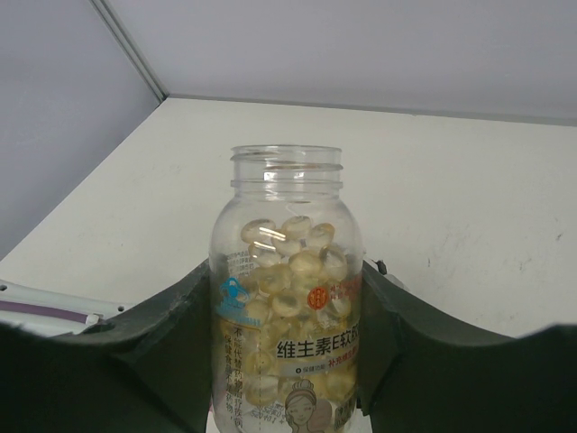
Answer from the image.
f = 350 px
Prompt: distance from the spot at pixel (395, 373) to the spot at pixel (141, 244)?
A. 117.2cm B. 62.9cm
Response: B

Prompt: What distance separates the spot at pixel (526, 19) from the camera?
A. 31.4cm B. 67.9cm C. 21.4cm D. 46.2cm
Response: D

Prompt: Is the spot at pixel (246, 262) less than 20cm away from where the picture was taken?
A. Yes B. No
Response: A

